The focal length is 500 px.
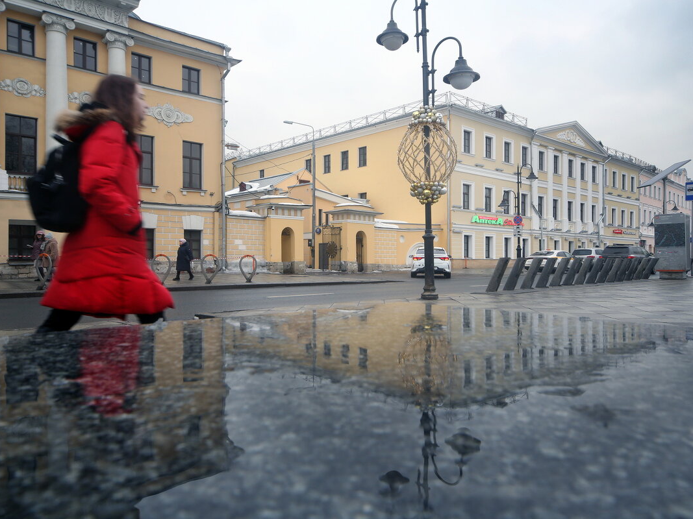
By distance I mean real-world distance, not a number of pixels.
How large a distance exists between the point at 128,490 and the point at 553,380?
1.33 m

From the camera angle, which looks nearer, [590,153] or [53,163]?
[53,163]

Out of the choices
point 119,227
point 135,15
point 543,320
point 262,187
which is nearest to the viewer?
point 119,227

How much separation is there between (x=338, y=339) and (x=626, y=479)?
5.71ft

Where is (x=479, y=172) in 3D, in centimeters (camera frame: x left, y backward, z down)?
(-972, -3647, -638)

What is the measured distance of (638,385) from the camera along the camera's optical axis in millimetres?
1565

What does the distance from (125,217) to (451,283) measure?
56.0 feet

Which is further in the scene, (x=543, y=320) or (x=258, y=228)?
(x=258, y=228)

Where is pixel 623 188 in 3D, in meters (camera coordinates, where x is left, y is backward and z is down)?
(-30.09, -54.38, -7.73)

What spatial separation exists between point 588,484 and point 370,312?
3.20 metres

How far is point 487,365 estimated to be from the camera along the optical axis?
1.89m

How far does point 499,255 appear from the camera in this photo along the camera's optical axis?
123ft

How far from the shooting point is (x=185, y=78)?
76.7ft

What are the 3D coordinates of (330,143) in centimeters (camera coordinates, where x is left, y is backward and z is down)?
(129, -4128, -964)

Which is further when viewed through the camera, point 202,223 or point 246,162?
point 246,162

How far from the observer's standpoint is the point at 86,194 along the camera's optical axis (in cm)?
255

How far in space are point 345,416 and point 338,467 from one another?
0.30 meters

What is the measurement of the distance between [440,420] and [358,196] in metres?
39.1

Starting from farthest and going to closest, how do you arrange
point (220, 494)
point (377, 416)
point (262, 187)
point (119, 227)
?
point (262, 187) > point (119, 227) > point (377, 416) > point (220, 494)

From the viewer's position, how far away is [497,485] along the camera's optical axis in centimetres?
87

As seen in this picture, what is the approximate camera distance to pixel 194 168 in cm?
2354

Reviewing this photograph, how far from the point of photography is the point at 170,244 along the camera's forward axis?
2221cm

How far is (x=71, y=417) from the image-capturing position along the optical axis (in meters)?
1.19
